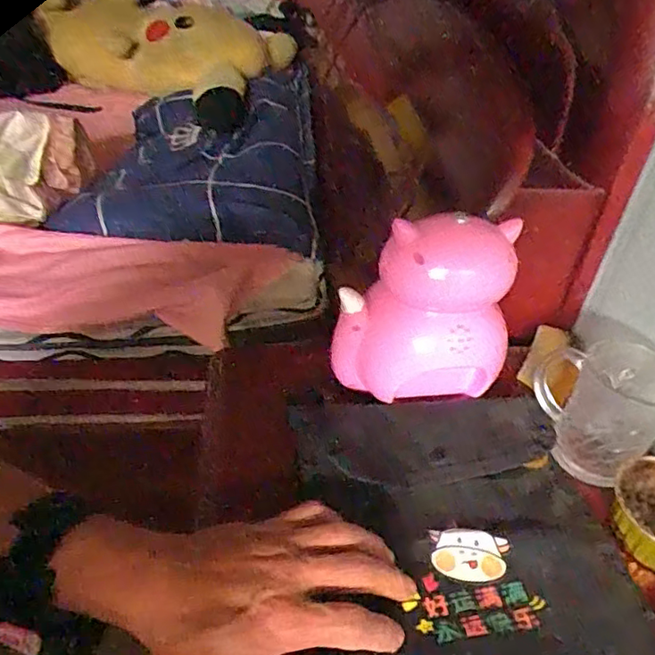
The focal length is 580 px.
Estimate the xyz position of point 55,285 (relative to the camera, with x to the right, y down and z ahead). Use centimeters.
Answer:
(-32.2, -5.0, 68.5)

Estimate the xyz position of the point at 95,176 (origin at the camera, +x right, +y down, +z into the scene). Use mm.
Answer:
(-341, -223, 852)

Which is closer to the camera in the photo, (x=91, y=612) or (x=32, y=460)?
(x=91, y=612)

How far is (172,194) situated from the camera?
804 mm

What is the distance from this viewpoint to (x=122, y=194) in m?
0.821

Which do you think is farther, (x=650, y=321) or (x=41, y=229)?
(x=41, y=229)

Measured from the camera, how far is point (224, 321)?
0.683 metres

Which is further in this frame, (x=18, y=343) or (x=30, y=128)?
(x=30, y=128)

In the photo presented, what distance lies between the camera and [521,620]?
353 millimetres

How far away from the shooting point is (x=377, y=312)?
42.5 centimetres

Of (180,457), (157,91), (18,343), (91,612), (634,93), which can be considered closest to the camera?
(91,612)

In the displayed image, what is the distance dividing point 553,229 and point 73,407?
0.548m

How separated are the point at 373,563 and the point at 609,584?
0.528 ft

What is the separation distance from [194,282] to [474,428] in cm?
39.2

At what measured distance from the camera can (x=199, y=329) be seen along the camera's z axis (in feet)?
2.225

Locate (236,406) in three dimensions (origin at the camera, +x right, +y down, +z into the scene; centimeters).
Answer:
(-11.0, 9.6, 70.0)

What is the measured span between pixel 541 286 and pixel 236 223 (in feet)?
1.455

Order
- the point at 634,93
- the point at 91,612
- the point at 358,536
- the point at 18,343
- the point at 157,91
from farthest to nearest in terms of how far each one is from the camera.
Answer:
the point at 157,91 → the point at 18,343 → the point at 634,93 → the point at 358,536 → the point at 91,612

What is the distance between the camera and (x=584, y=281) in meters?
0.558

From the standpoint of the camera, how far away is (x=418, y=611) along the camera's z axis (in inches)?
13.84

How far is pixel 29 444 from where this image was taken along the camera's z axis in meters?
0.674

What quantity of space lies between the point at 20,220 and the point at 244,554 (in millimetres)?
643

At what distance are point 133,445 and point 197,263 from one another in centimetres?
23.5
